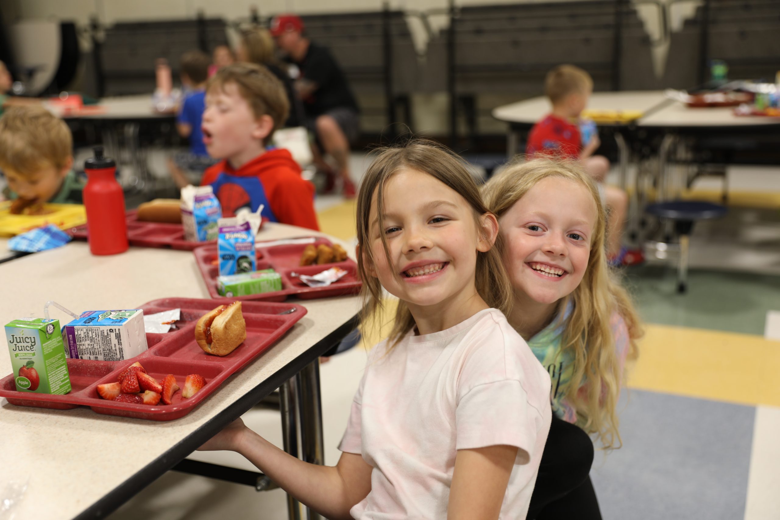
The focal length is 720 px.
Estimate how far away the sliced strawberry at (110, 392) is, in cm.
102.3
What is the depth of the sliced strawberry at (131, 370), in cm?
107.2
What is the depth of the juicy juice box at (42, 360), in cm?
103.5
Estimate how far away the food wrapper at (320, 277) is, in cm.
152.1
